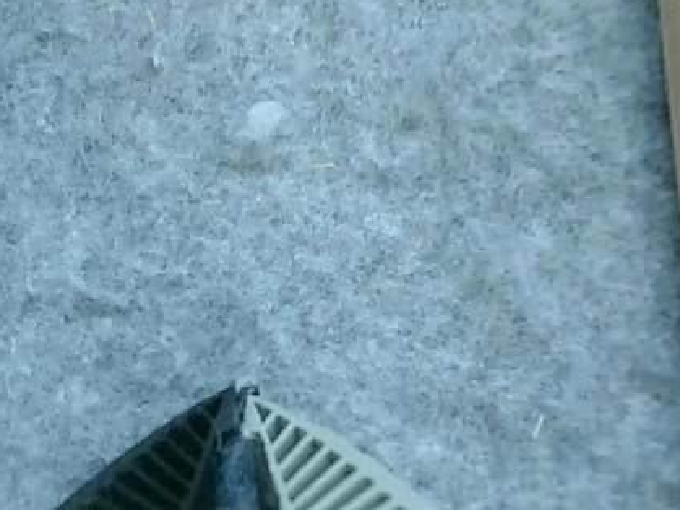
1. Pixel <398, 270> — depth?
5.2 inches
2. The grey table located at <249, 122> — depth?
5.4 inches
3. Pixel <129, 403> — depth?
5.2 inches
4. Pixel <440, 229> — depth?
5.3 inches
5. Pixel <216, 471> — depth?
4.4 inches
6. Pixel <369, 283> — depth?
5.2 inches
